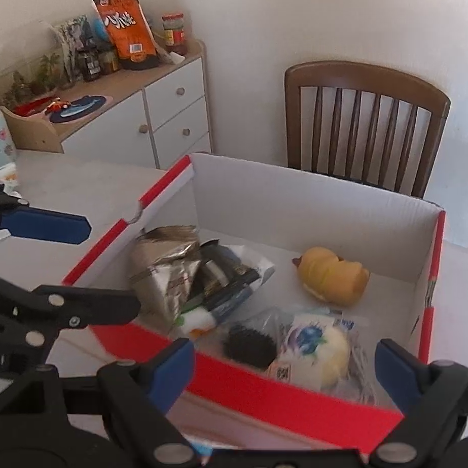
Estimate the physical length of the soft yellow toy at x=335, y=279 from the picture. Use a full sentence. In the real world, the longest dimension of the soft yellow toy at x=335, y=279 is about 7.2 cm.
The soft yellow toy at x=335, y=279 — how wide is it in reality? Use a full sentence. A gripper closing on the soft yellow toy at x=335, y=279 needs an opening of about 4.6 cm.
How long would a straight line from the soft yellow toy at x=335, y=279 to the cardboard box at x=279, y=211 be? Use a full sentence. A straight line from the soft yellow toy at x=335, y=279 to the cardboard box at x=279, y=211 would be 10.4 cm long.
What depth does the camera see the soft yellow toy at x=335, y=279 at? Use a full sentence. The photo places the soft yellow toy at x=335, y=279 at a depth of 36.1 cm.
